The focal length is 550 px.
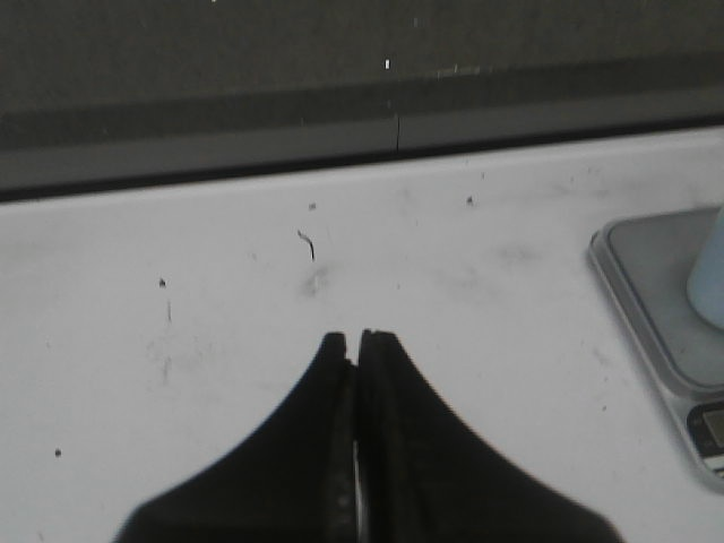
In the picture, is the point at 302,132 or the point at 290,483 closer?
the point at 290,483

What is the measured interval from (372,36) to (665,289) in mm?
325

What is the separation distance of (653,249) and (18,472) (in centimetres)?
47.2

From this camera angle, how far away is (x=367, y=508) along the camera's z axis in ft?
0.292

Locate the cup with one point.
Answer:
[709,277]

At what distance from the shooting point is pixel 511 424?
14.91 inches

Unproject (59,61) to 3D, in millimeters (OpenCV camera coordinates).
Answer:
(-269, -163, 495)

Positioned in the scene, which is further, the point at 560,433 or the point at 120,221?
the point at 120,221

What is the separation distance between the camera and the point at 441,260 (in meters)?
0.469

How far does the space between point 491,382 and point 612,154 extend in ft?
0.923

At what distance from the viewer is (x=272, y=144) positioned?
1.681 ft

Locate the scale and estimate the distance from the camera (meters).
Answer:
[662,299], 0.397 meters

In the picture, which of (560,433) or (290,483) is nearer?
(290,483)

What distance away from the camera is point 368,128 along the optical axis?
0.512 m

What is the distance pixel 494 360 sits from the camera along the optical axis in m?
0.409

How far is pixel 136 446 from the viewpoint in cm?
37.5

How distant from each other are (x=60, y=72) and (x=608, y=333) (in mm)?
500

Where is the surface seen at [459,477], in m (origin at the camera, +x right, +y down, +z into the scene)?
(0.011, 0.027, 0.066)

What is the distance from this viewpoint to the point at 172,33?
0.522 metres
